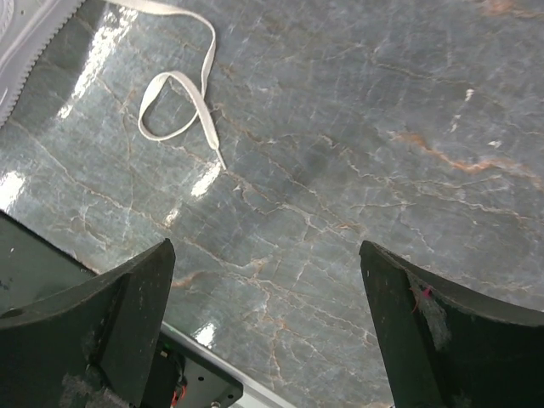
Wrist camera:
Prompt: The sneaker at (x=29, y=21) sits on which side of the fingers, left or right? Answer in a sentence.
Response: The sneaker at (x=29, y=21) lies to the gripper's left.

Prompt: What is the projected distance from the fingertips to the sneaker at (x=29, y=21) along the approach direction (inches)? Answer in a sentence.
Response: The axial distance from the jaws to the sneaker at (x=29, y=21) is 4.8 inches.

